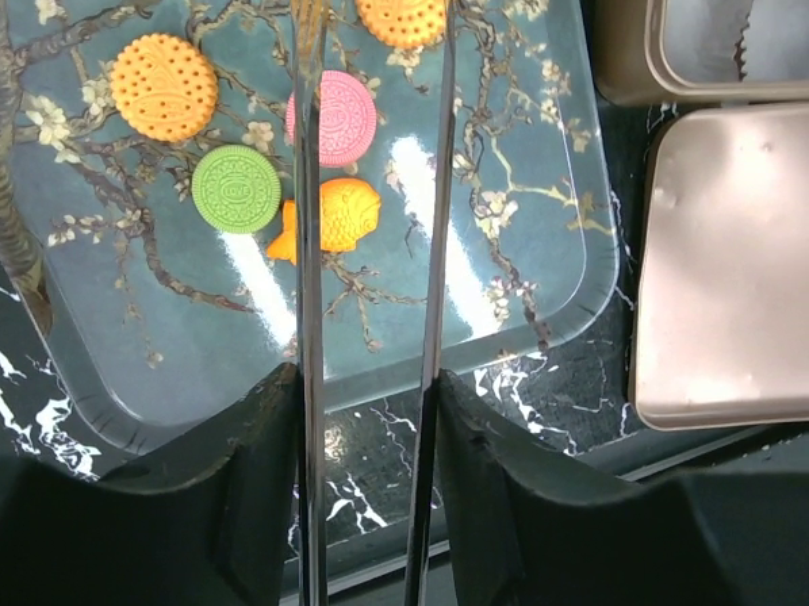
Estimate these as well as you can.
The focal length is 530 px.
- If the round orange cookie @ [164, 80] were pushed a little toward the right edge of the frame, would it get farther from the centre?
- no
- If the image were wrongly displayed as its mirror image, which way would one look from the orange fish to find the round orange cookie, left or right?
- right
